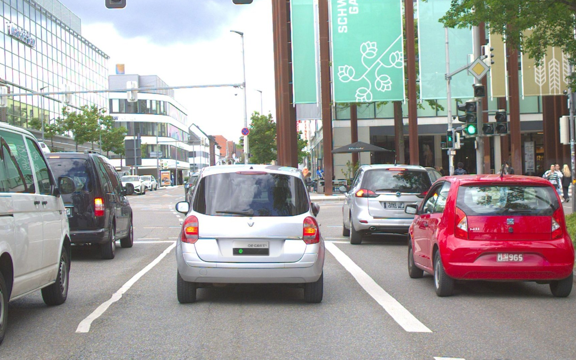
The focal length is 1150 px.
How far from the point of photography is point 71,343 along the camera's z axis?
1008cm

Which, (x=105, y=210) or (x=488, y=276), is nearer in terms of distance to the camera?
(x=488, y=276)

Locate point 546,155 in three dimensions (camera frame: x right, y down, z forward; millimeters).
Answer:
(17777, -1673, 79036)

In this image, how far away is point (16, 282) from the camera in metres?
10.2

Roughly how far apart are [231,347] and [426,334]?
6.22ft

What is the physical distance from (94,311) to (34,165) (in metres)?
1.89

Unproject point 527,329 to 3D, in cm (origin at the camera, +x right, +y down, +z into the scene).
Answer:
(230, 143, 1107)

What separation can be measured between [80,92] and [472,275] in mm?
47108

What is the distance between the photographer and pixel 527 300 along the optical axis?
44.9 feet

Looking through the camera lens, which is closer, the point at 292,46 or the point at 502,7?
the point at 502,7

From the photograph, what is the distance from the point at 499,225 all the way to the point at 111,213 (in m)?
8.07

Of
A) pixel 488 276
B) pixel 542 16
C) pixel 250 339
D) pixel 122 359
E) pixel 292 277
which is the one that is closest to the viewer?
pixel 122 359

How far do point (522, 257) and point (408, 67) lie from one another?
4562 cm

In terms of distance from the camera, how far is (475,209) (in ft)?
43.7

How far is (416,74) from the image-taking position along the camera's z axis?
61.6 meters

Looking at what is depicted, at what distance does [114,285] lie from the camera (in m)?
15.2

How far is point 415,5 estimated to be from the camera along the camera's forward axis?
191 ft

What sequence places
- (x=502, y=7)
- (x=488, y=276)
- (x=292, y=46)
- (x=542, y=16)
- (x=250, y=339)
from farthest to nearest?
(x=292, y=46)
(x=542, y=16)
(x=502, y=7)
(x=488, y=276)
(x=250, y=339)

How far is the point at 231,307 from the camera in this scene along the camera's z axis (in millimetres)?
12805

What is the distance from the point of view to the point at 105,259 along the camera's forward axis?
19867mm

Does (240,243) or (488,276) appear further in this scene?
(488,276)

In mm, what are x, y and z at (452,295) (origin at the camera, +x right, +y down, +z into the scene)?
(1931, 1350, 13534)

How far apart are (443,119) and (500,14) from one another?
55.7 metres
